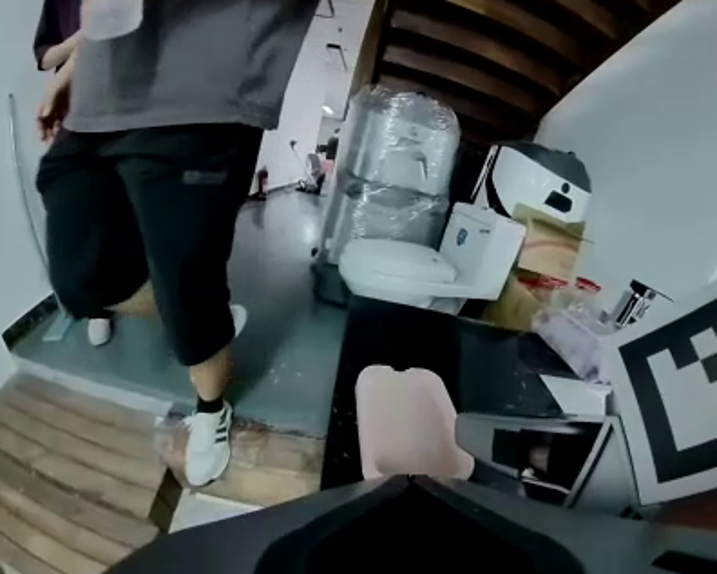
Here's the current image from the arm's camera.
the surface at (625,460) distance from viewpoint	2.1 inches.
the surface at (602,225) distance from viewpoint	43.6 inches.
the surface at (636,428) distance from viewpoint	2.1 inches.
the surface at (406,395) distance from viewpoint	9.4 inches.
